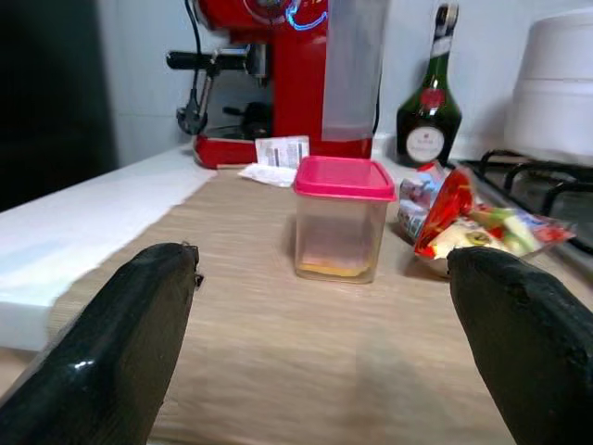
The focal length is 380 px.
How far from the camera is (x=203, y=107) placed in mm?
538

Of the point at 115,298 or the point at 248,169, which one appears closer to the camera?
the point at 115,298

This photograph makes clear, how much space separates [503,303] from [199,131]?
549 mm

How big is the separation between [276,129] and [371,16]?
0.599ft

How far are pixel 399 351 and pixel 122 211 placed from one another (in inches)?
11.29

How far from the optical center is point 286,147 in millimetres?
507

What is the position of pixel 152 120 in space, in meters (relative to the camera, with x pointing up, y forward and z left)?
(0.204, 0.779, 0.294)

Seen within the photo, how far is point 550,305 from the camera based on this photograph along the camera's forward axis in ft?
0.217

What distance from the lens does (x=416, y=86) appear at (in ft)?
2.159

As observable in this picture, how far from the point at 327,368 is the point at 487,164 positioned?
534mm

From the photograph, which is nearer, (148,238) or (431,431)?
(431,431)

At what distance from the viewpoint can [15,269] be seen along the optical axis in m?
0.252

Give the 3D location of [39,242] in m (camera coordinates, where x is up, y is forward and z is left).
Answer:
(-0.018, 0.291, 0.197)

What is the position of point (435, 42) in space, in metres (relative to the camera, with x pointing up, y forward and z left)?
(0.267, 0.565, -0.215)

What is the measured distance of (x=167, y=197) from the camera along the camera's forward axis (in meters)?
0.410

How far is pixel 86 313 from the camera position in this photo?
0.064m

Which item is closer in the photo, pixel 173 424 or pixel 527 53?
pixel 173 424

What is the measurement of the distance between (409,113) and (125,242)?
0.469 meters

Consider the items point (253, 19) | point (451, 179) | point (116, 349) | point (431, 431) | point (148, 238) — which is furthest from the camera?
point (253, 19)

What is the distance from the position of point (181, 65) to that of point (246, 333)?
1.691ft

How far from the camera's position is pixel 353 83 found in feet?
1.595

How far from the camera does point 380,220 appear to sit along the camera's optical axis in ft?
0.770

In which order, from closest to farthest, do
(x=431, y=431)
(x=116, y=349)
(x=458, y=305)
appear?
(x=116, y=349)
(x=458, y=305)
(x=431, y=431)
